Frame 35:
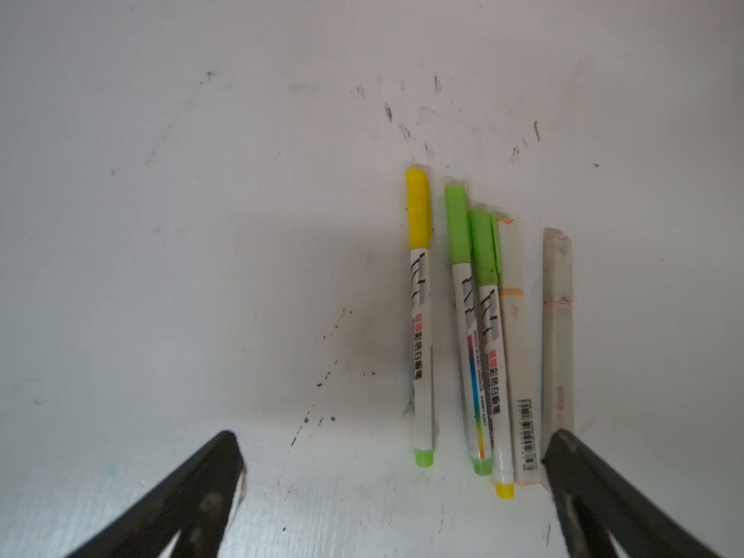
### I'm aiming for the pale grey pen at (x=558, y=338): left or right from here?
right

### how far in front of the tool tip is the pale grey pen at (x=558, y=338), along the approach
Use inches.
~3.2 in

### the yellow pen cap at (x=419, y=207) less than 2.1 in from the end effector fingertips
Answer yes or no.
no

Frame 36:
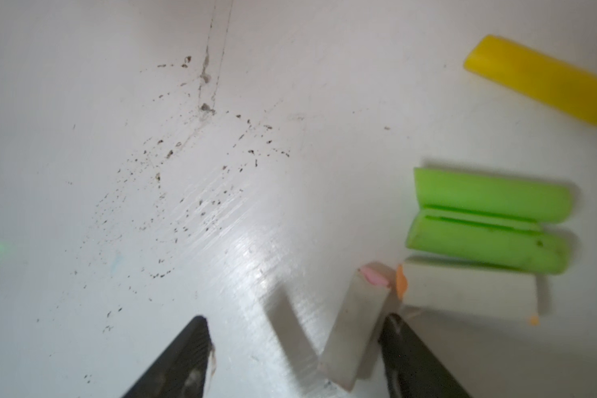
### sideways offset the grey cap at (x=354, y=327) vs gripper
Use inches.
right 0.9 in

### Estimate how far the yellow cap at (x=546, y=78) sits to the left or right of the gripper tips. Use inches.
right 3.1 in

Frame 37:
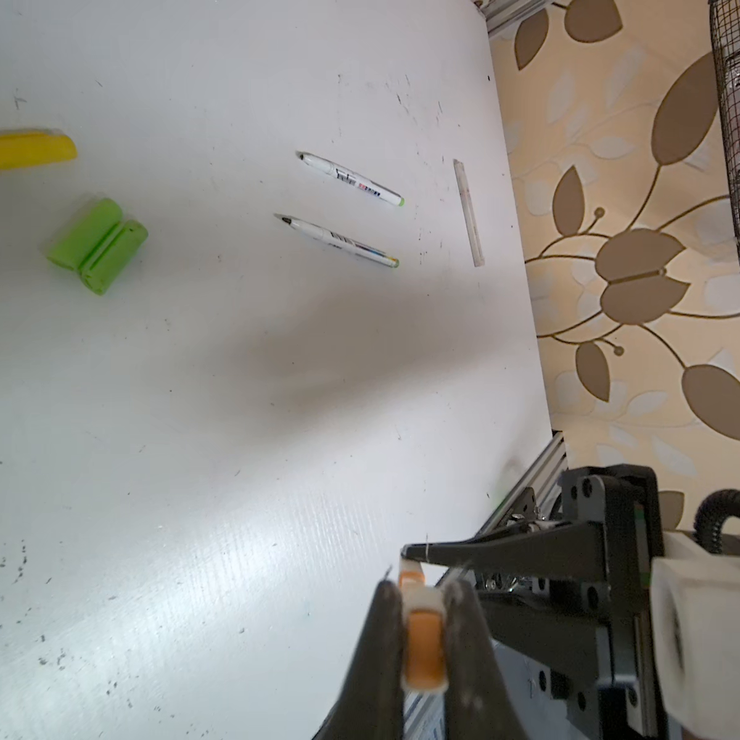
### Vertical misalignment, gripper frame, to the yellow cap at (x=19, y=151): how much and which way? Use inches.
up 3.4 in

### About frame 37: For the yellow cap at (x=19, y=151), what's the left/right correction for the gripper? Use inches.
left 7.2 in

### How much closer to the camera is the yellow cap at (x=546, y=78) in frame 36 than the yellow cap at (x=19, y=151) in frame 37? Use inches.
4.2 in

